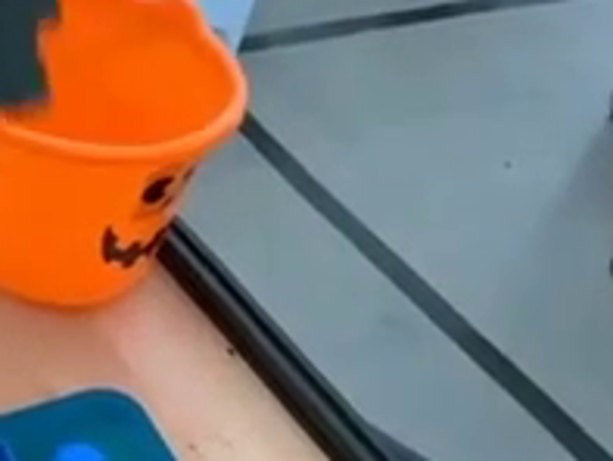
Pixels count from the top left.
Point (x=399, y=119) lies at roughly 2.58 metres from the camera.
The z-distance from the camera to point (x=533, y=260) is 2.28 metres.
Point (x=449, y=1) sits 3.17 metres from the camera.
The straight-line distance between point (x=533, y=260) and point (x=455, y=82) is 0.69 metres.
Measured from the camera, point (x=455, y=82) is 2.80 metres away.
